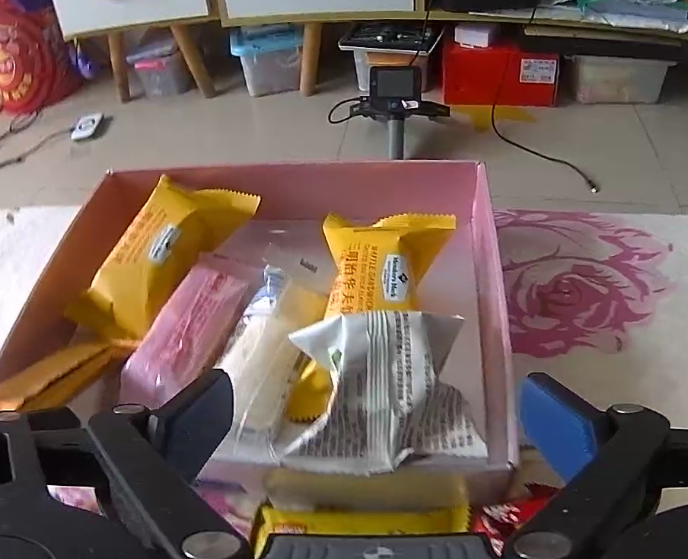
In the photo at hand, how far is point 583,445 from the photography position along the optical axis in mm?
94

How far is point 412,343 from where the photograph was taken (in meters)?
0.215

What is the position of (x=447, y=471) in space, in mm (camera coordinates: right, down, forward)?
(38, 72, 201)

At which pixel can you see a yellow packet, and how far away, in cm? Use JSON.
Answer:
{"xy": [364, 522], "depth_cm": 21.7}

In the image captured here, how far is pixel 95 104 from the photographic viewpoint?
1.241 meters

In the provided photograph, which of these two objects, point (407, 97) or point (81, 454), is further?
point (407, 97)

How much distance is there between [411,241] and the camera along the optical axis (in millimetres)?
286

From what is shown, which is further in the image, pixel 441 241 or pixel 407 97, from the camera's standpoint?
pixel 407 97

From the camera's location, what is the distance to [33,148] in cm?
114.4

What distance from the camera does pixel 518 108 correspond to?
3.450 feet

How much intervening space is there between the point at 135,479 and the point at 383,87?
89.6 cm

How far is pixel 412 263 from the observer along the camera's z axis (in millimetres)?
286

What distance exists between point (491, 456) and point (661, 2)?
99.0 cm

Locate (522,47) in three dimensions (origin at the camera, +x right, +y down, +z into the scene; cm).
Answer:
(33.6, -43.9, 97.1)

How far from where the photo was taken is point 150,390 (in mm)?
259

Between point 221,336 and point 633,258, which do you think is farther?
point 633,258

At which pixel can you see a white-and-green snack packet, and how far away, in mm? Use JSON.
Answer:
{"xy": [394, 393], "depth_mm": 206}

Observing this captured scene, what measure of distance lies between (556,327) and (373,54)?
34.97 inches

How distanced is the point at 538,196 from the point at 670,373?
0.659 metres
